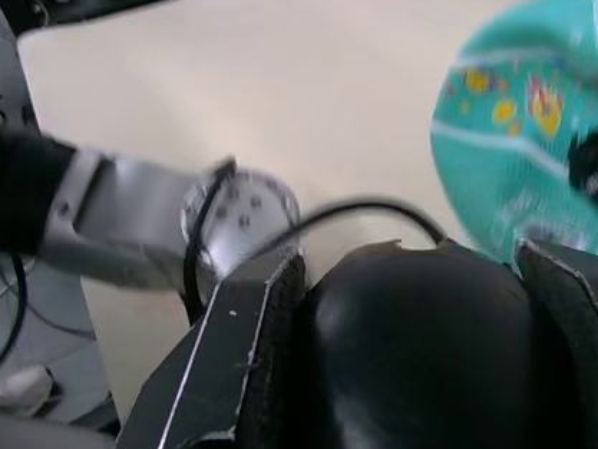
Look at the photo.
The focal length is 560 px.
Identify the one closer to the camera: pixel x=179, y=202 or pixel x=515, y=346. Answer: The closer one is pixel x=515, y=346.
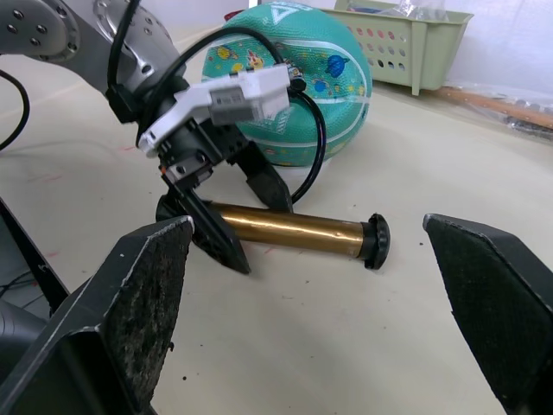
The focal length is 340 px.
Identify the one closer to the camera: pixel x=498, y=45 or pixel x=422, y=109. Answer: The closer one is pixel x=422, y=109.
